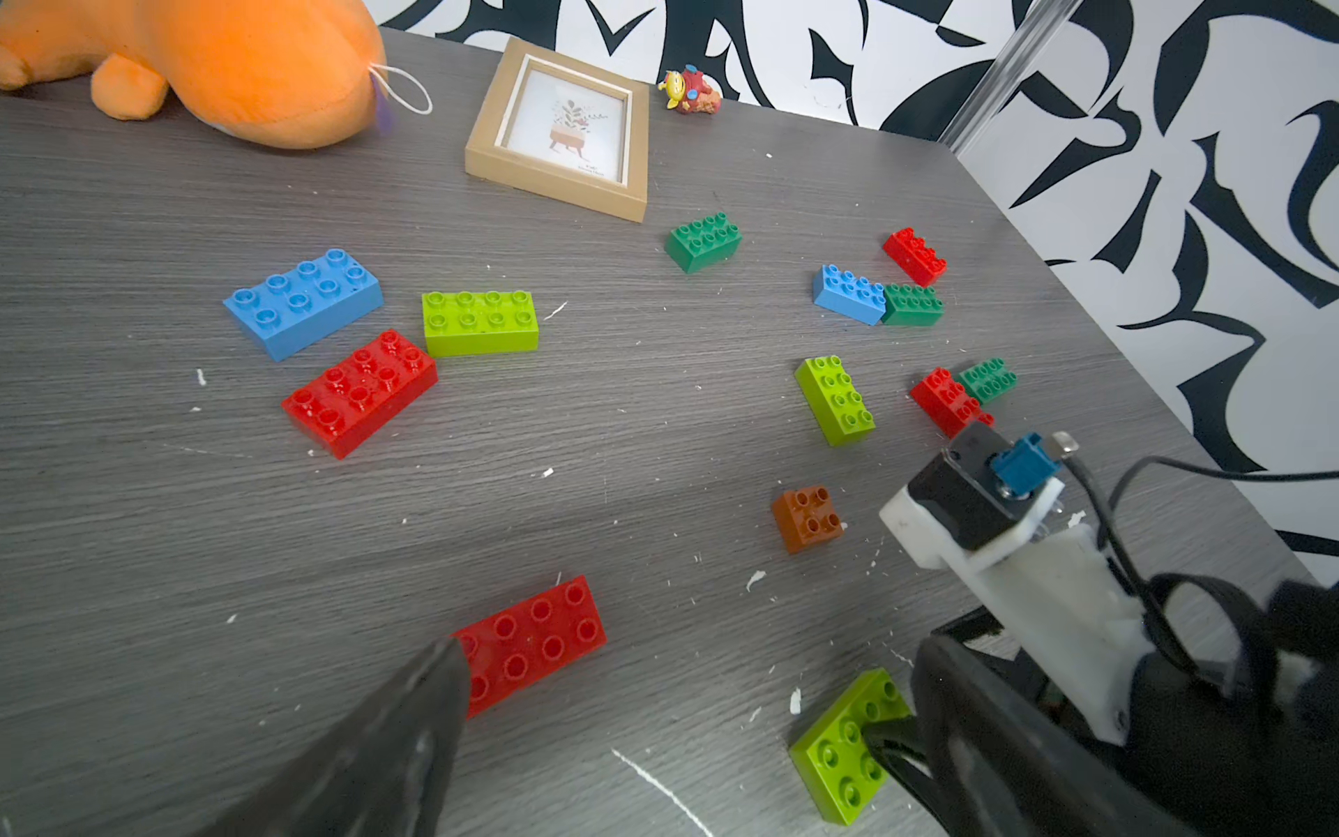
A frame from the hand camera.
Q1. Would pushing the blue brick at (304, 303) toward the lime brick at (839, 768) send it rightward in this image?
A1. yes

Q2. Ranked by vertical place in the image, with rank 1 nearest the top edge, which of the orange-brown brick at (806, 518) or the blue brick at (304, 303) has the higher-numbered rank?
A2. the orange-brown brick

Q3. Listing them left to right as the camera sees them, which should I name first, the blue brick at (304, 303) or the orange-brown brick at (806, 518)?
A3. the blue brick

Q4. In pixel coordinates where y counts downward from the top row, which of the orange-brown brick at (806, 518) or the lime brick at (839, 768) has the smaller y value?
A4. the orange-brown brick

